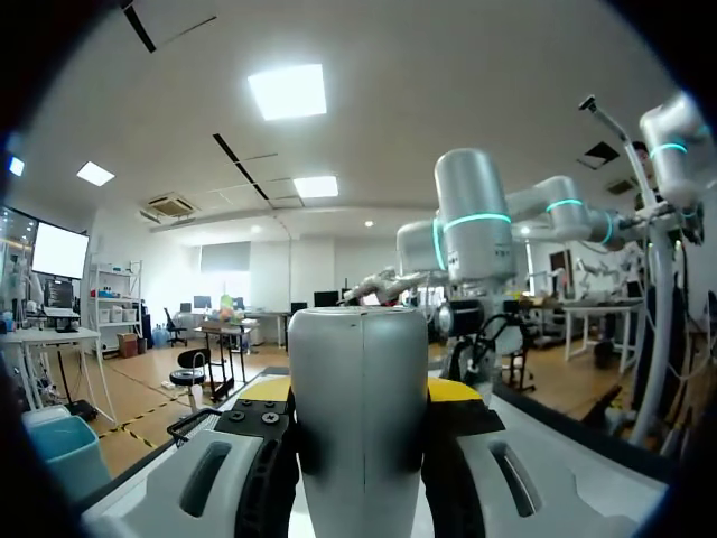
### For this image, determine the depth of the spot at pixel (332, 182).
3.10 m

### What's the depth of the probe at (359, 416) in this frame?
0.07 m

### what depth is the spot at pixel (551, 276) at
3.99 m

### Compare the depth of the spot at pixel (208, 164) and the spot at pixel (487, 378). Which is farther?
the spot at pixel (208, 164)

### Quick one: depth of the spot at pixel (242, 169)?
2.50 m

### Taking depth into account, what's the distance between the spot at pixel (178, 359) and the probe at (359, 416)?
1.70 m

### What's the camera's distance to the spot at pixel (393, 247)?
5.02 m

